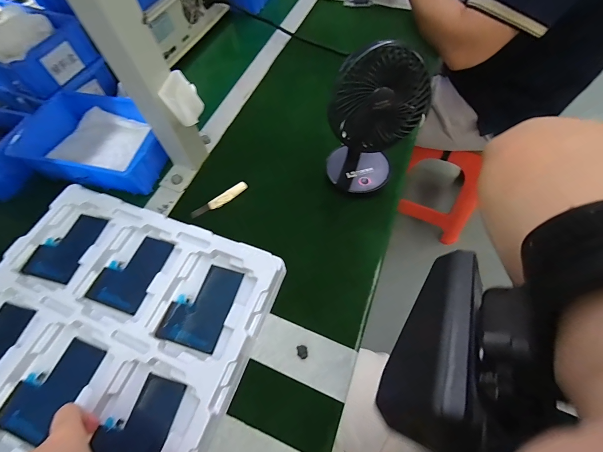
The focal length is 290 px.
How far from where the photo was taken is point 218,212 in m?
0.48

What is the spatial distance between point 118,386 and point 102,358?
4.0 cm

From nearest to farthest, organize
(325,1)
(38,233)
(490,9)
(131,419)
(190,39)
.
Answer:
1. (131,419)
2. (38,233)
3. (490,9)
4. (190,39)
5. (325,1)

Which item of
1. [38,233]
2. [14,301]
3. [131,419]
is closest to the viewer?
[131,419]

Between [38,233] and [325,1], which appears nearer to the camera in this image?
[38,233]

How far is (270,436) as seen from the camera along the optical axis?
287 millimetres

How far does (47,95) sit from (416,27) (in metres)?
0.69

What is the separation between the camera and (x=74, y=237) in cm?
37.6

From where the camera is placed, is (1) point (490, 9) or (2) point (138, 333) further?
(1) point (490, 9)

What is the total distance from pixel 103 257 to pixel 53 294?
6.2 centimetres

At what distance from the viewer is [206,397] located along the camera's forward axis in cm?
27.4

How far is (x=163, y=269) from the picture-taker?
34.2 centimetres

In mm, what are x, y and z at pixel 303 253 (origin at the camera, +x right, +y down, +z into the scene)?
(3, 48, 500)

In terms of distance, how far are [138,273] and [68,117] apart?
0.34m

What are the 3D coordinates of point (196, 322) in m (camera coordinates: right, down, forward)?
(-0.115, 0.105, 0.314)

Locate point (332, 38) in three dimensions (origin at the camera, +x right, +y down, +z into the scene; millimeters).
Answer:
(67, -403, 618)

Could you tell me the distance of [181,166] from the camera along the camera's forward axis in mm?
449

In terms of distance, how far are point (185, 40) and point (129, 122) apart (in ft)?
0.83

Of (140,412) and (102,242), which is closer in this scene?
(140,412)

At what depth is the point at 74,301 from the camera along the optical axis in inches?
12.88

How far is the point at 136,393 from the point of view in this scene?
0.29 m

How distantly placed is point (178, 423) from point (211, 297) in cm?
12.0

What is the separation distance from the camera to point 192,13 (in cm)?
58.7
